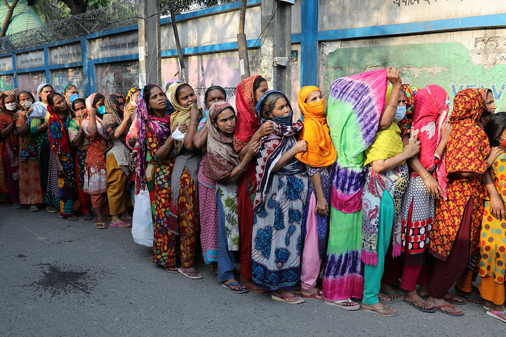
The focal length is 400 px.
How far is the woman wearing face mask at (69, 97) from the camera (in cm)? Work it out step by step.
Edges: (62, 87), (71, 105)
Physical size ~ 30.5 cm
Size in pixels = sqrt((71 - 62)**2 + (105 - 87)**2) = 20 px
Distance = focal length * physical size / size in pixels = 400 * 30.5 / 20 = 610.0 cm
